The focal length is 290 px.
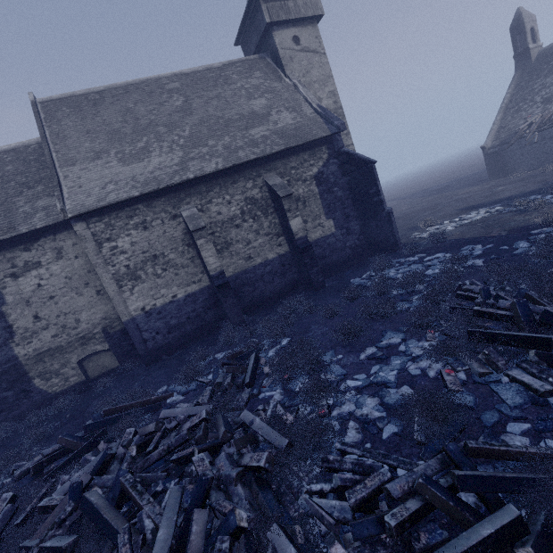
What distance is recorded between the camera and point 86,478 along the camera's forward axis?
5474 mm

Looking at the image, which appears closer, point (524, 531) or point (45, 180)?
point (524, 531)

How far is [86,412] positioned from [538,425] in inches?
500

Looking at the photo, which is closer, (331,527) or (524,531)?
(524,531)

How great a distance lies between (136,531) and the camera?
4.38 m

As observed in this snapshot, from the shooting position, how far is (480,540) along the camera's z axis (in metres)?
2.72

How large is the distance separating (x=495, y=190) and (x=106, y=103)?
2588cm

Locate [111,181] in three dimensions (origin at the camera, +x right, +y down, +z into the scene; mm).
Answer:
(-6995, -4033, 12162)

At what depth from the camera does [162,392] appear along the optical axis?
30.9 feet

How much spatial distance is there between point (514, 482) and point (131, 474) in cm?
578

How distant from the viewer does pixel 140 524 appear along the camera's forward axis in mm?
4370

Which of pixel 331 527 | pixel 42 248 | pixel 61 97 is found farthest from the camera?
pixel 61 97

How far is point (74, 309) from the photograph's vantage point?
12197 mm

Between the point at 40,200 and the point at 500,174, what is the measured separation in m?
33.7

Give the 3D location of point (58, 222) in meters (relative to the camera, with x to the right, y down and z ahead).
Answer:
(-9.02, -2.23, 11.81)

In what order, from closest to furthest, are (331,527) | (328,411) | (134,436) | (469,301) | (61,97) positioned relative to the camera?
(331,527)
(328,411)
(134,436)
(469,301)
(61,97)

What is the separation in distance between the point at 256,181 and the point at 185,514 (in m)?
12.6

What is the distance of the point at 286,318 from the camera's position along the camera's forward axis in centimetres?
1098

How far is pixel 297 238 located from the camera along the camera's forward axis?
13.6 metres

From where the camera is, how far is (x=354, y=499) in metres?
3.57

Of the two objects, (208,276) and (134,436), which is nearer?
(134,436)

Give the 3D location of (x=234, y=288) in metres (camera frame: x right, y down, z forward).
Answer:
(-2.04, 0.59, 13.76)

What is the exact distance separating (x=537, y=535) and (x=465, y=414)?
1.59 m
